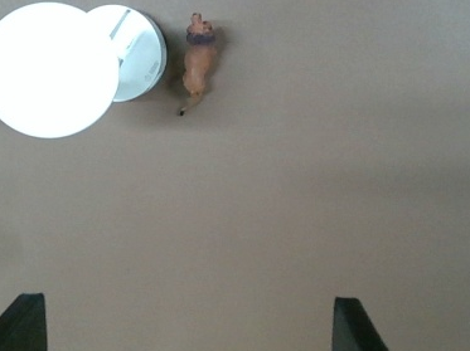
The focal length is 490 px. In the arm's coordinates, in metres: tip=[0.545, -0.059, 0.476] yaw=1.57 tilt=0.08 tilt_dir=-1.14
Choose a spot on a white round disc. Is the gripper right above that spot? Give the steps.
White round disc: at (47, 67)
Where the gripper would land: (240, 143)
Offset right in the image ≈ -0.155 m
Offset up in the image ≈ 0.097 m
Image right, in the arm's axes = (cos(yaw), sin(yaw)) = (cos(1.57), sin(1.57)) = (0.001, 1.000)
Image up, in the arm's axes = (-sin(yaw), cos(yaw)) = (-1.000, 0.001)
Move = offset right × image right + offset up × image up = -0.155 × (0.001, 1.000) + 0.097 × (-1.000, 0.001) = (-0.097, -0.155) m
New position = tip + move = (0.545, -0.059) + (-0.097, -0.155) = (0.448, -0.214) m
Length of the move = √((-0.097)² + (-0.155)²) = 0.183 m
Lined up (within 0.02 m)? 0.183 ≥ 0.02, so no
